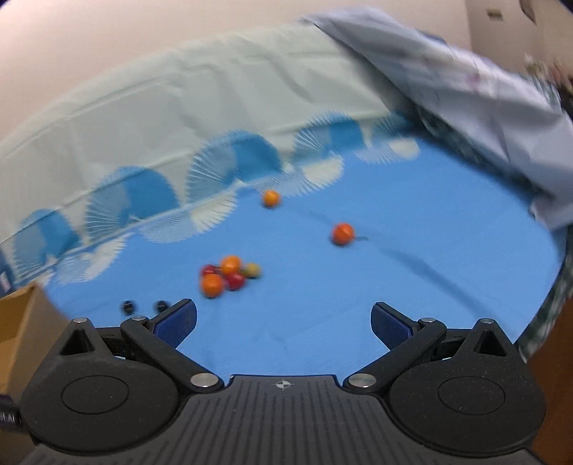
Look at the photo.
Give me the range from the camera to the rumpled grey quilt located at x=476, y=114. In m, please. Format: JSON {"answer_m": 0.547}
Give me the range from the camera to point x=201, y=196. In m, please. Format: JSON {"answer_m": 0.681}
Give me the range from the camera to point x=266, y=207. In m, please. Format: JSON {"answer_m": 0.609}
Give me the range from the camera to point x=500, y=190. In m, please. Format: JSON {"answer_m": 0.505}
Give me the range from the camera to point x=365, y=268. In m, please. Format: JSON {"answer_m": 0.410}
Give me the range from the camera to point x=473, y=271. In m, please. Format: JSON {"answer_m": 0.348}
